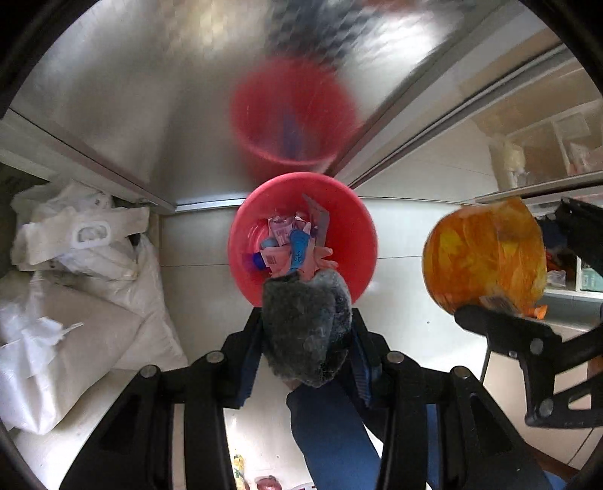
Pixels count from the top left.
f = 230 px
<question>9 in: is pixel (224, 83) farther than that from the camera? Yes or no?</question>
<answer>no</answer>
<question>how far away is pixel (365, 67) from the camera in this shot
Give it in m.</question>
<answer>0.115 m</answer>
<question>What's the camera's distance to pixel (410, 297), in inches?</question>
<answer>24.1 in</answer>
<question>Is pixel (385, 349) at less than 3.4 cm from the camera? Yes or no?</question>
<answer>no</answer>
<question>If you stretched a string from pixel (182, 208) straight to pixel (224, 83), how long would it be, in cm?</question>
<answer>39.6 cm</answer>
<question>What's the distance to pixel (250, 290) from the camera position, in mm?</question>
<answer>344 mm</answer>
